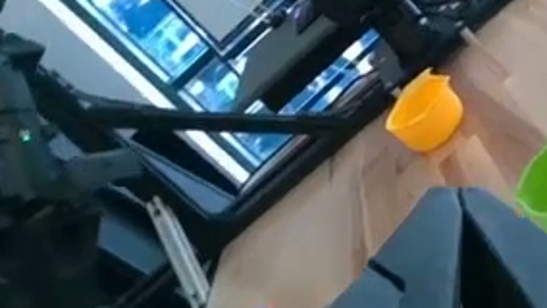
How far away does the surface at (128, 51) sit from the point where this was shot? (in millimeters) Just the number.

3506

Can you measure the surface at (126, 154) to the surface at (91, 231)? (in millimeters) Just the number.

59

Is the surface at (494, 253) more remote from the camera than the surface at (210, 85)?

No.

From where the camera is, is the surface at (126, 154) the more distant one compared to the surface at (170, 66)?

No.

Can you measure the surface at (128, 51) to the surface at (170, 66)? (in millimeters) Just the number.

246

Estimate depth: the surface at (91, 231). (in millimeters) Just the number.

487

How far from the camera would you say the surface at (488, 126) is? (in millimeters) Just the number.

522

